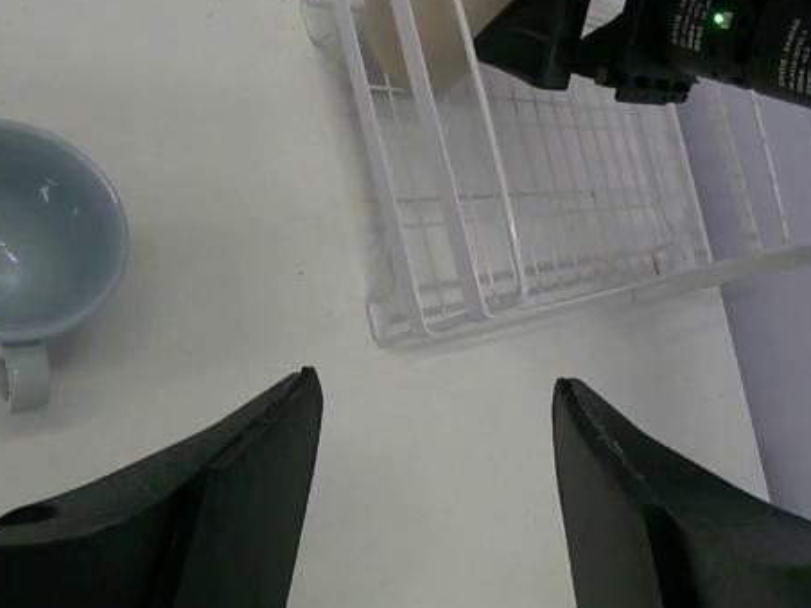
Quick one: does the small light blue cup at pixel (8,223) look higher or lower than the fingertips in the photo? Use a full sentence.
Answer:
The small light blue cup at pixel (8,223) is higher in the photo.
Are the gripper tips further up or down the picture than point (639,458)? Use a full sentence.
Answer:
In the picture, the gripper tips appear further up.
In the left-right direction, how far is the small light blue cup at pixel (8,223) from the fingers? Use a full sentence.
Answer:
With respect to the gripper tips, the lateral displacement of the small light blue cup at pixel (8,223) is 20.5 cm left.
